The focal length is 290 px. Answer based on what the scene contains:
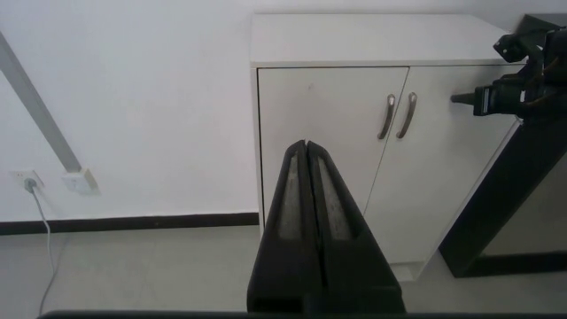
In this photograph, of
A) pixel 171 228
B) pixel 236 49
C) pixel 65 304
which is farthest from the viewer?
pixel 171 228

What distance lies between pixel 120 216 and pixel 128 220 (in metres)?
0.030

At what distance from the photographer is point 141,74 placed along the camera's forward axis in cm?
71.8

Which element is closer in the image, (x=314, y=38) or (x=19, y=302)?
(x=314, y=38)

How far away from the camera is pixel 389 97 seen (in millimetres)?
486

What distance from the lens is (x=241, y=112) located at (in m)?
0.804

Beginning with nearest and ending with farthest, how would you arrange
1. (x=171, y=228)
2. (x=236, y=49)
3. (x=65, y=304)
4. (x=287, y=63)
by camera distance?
(x=287, y=63)
(x=236, y=49)
(x=65, y=304)
(x=171, y=228)

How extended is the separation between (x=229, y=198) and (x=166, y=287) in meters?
0.355

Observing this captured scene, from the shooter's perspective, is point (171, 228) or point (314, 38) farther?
point (171, 228)

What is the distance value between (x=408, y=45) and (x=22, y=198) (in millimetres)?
1232

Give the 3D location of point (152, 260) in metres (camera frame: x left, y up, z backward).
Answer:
(0.452, -0.345, -1.014)

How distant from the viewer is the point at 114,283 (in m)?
0.959

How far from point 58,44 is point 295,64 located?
23.27 inches

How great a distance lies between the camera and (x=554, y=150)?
0.625 metres

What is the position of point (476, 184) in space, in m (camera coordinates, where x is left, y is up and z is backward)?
(-0.442, -0.051, -0.660)

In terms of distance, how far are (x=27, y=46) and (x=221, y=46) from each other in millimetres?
434

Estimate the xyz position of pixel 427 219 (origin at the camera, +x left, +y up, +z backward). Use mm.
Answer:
(-369, -145, -736)

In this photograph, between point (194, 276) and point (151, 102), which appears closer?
point (151, 102)

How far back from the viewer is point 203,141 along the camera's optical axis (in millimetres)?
859

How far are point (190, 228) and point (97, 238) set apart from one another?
33.8 centimetres

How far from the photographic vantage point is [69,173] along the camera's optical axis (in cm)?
88.3

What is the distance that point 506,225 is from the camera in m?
0.781

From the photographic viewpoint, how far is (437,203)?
69.7 cm
